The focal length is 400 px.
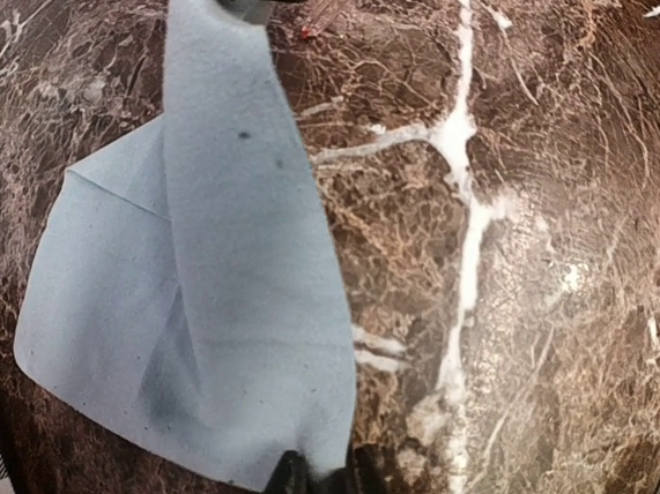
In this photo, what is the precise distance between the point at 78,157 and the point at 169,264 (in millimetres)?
60

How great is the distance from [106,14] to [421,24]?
0.134 meters

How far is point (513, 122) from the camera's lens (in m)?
0.115

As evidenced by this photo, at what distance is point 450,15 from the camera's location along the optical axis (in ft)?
0.405

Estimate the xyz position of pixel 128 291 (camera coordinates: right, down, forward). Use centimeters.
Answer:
(-6.2, 1.4, 11.1)

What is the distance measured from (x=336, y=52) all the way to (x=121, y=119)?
0.079 meters

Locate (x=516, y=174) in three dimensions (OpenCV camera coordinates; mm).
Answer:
(57, -22, 112)

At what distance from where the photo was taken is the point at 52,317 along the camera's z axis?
11.2 cm

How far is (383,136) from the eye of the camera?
0.381 ft

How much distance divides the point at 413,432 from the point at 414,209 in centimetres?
6.3

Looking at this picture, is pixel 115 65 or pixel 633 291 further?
pixel 115 65

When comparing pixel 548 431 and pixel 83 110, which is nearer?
pixel 548 431

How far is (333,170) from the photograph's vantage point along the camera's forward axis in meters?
0.115

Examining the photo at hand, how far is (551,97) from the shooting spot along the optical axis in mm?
116

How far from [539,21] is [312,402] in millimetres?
155

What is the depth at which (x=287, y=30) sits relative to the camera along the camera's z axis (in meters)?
0.126

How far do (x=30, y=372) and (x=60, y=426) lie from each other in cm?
2.3

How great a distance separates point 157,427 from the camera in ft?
0.339

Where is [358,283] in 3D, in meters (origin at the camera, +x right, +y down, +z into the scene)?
(0.008, 0.010, 0.109)

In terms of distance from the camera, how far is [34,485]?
10.2cm

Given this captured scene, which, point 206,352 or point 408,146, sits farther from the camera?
point 408,146
